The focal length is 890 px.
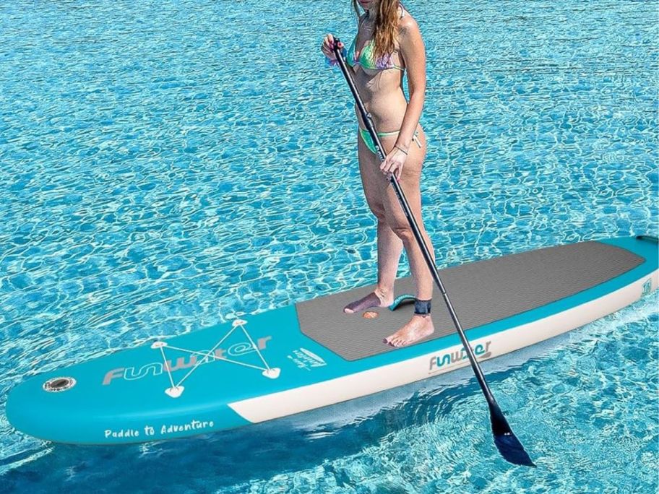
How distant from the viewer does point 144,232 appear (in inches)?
271

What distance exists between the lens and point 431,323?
4.79 metres

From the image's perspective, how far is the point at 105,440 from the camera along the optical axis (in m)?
4.24

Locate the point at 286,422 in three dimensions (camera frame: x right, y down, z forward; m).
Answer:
(-0.22, 0.91, 4.58)

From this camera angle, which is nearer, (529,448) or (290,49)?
(529,448)

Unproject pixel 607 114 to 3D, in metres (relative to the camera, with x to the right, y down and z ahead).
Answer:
(2.78, -1.32, 8.84)

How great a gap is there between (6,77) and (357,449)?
8.15 metres

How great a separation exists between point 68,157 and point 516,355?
5099 mm

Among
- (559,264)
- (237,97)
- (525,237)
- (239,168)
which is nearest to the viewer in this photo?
(559,264)

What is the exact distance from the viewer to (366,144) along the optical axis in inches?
173

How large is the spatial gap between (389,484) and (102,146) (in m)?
5.52

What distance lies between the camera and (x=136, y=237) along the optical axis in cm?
682

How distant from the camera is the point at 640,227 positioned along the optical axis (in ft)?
21.9

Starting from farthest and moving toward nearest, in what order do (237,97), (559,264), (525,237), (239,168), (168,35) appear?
(168,35), (237,97), (239,168), (525,237), (559,264)

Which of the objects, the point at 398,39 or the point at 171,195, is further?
the point at 171,195

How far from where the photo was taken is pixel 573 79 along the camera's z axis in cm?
991

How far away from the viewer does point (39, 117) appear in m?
9.48

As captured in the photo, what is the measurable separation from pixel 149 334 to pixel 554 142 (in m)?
4.51

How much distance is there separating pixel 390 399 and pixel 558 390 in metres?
0.93

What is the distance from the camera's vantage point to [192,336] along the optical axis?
4832mm

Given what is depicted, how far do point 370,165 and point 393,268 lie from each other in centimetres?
73

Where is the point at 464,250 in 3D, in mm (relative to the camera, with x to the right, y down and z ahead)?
(978, 29, 6391)
